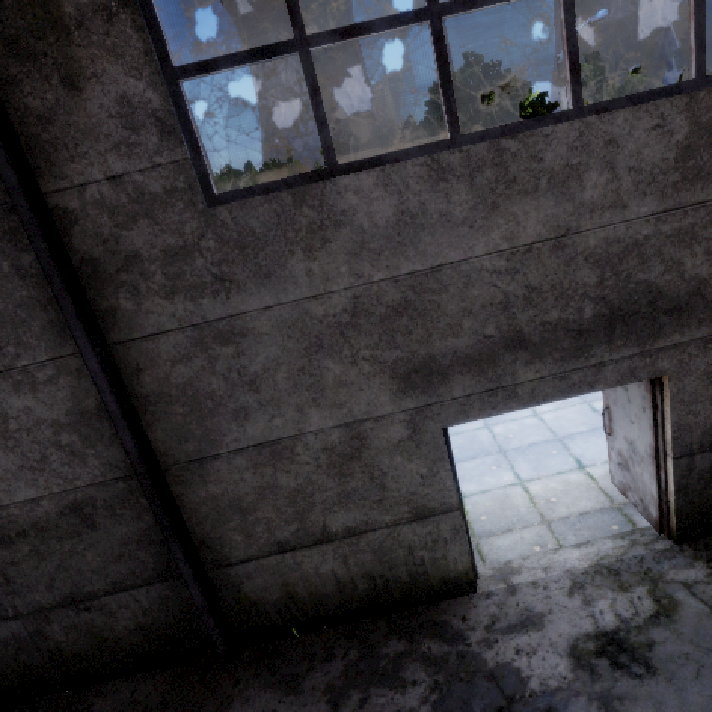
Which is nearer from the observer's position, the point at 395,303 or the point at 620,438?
the point at 395,303

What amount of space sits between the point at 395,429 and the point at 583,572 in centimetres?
289

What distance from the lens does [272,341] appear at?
465cm

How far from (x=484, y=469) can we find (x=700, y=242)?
15.9 ft

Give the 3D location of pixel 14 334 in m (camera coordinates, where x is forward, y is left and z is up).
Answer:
(4.62, 3.08, 0.20)

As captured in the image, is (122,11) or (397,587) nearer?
(122,11)

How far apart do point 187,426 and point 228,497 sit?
89 centimetres

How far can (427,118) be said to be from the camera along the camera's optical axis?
83.7 ft

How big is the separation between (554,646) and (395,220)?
446cm

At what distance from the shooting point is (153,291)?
4505mm

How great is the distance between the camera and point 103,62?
3.96m

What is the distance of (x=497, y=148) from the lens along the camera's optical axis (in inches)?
163

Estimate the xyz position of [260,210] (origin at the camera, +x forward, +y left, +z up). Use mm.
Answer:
(4288, 821, 1274)

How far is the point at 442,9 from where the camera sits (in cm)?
387

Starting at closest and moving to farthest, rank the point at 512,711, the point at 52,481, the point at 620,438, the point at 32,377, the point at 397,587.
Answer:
the point at 512,711, the point at 32,377, the point at 52,481, the point at 397,587, the point at 620,438

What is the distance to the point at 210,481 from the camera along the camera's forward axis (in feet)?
16.7

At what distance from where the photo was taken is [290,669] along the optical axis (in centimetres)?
536

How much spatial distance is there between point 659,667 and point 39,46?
24.4 ft

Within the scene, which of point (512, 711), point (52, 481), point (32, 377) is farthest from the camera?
point (52, 481)

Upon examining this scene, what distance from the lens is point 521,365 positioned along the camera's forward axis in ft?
15.5

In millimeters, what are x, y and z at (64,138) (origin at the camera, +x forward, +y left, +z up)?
(4124, 2365, 1782)

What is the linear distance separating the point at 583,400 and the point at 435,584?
5509 millimetres

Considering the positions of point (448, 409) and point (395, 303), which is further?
point (448, 409)
